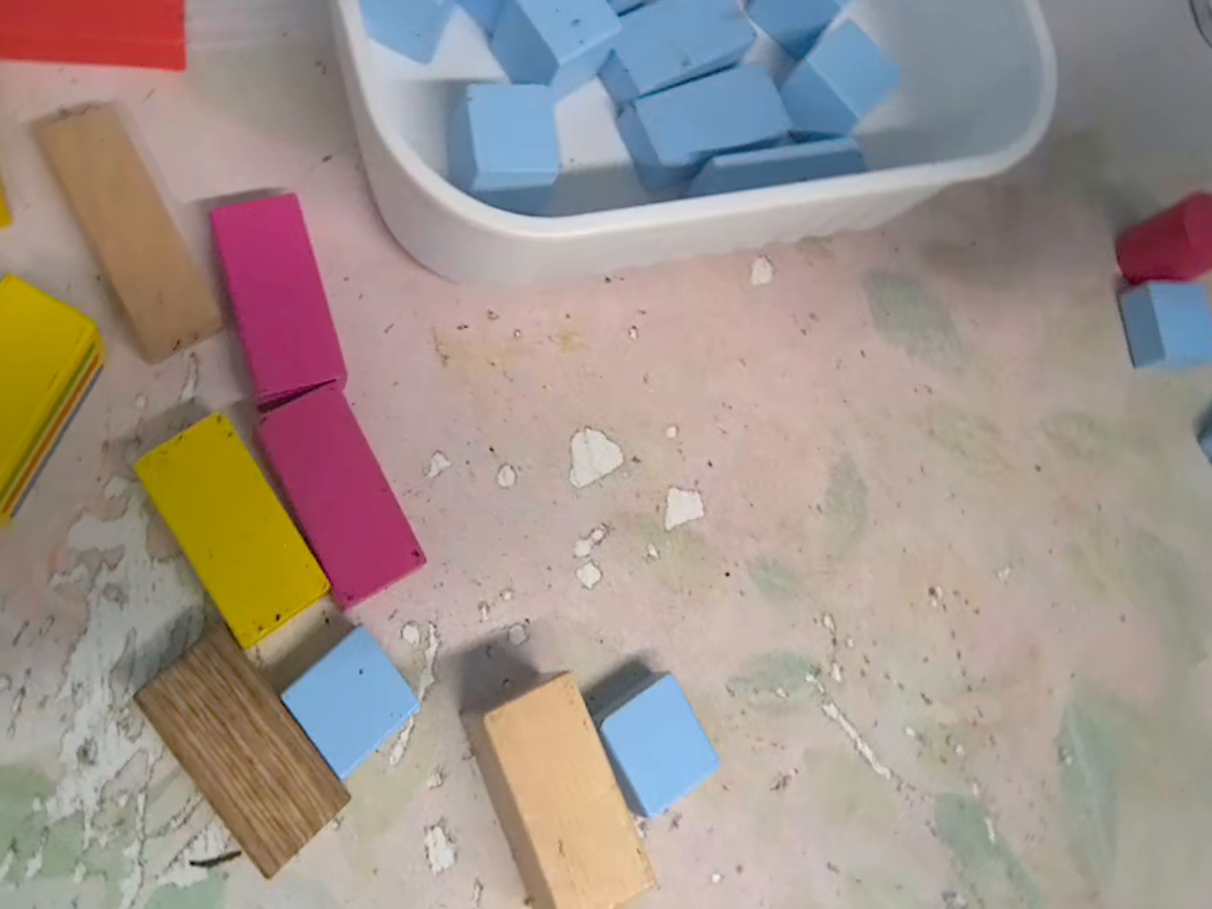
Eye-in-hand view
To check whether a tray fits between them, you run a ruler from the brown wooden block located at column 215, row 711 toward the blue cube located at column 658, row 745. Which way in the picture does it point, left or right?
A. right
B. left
A. right
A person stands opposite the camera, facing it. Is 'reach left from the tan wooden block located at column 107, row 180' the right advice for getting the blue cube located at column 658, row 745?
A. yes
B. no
A. yes
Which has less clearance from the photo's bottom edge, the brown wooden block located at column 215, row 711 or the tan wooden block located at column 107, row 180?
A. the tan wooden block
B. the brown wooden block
B. the brown wooden block
